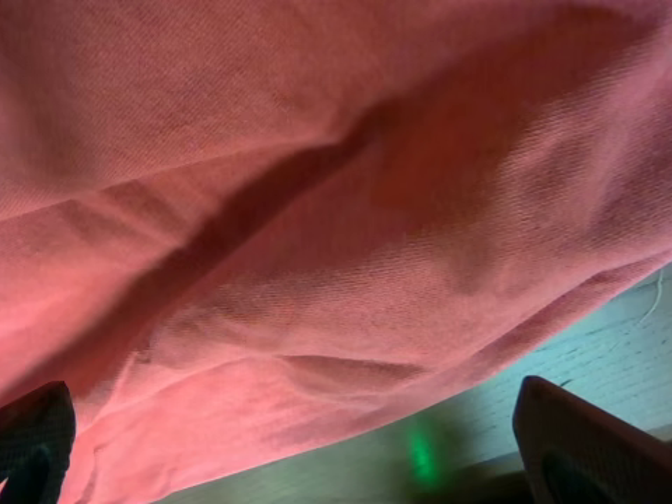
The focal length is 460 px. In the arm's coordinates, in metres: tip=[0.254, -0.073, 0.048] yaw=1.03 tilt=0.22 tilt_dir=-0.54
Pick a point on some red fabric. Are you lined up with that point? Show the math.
Red fabric: pixel (245, 212)
Spot straight below the gripper: (290, 310)
Offset right in the picture ≈ -0.014 m
Offset up in the picture ≈ 0.012 m
Picture right, in the arm's axes = (cos(yaw), sin(yaw)) = (cos(1.03), sin(1.03)) = (0.515, 0.857)
Picture up, in the arm's axes = (-sin(yaw), cos(yaw)) = (-0.857, 0.515)
Move = offset right * picture right + offset up * picture up = -0.014 * (0.515, 0.857) + 0.012 * (-0.857, 0.515) = (-0.017, -0.006) m
Goal = tip + move = (0.254, -0.073) + (-0.017, -0.006) = (0.237, -0.079) m
Length of the move = sqrt((-0.017)^2 + (-0.006)^2) = 0.018 m
Lined up (within 0.02 m)? 0.018 < 0.02, so yes
